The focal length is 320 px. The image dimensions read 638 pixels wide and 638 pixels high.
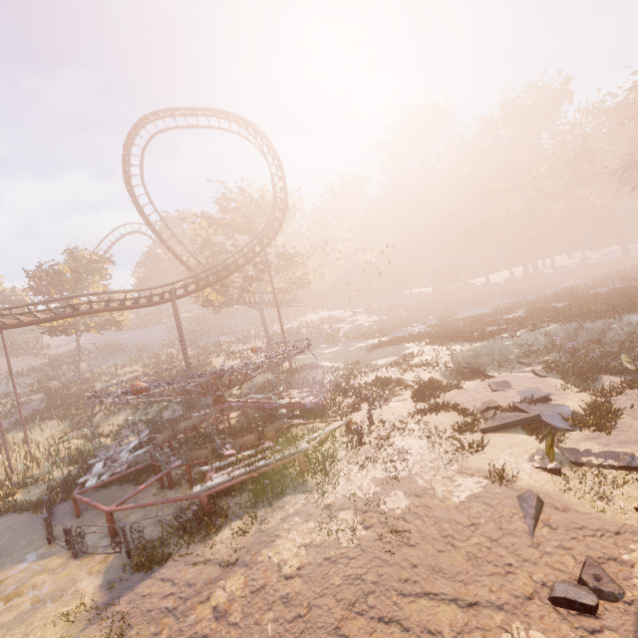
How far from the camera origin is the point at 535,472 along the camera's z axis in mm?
8516

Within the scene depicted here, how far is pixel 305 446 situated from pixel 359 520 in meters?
3.65

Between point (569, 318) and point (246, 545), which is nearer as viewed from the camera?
point (246, 545)

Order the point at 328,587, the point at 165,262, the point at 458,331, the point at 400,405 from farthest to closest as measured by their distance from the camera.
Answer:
the point at 165,262 → the point at 458,331 → the point at 400,405 → the point at 328,587

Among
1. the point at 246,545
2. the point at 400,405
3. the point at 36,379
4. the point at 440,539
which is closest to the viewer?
the point at 440,539

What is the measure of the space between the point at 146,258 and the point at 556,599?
89.8 m

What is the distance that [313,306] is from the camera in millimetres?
73312

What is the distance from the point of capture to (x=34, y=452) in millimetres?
19891

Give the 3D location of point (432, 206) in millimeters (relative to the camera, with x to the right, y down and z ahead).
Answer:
(21481, -21292, 60562)

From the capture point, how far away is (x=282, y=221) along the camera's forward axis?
1049 inches

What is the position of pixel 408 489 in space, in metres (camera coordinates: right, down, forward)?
(2.38, 4.56, 8.50)

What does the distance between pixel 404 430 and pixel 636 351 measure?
1354 centimetres

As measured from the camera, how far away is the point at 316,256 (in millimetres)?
38656

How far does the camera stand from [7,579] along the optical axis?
29.2ft

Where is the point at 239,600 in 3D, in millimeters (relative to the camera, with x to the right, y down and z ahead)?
(-1539, 5469, 6195)

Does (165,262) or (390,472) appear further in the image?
(165,262)

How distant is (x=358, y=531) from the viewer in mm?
7309

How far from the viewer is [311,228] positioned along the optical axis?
68938mm

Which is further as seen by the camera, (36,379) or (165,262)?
(165,262)

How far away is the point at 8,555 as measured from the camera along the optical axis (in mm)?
10117

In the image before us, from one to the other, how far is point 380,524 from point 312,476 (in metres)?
3.06

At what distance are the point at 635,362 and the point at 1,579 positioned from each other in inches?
963

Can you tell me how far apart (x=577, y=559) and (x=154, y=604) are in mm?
8350
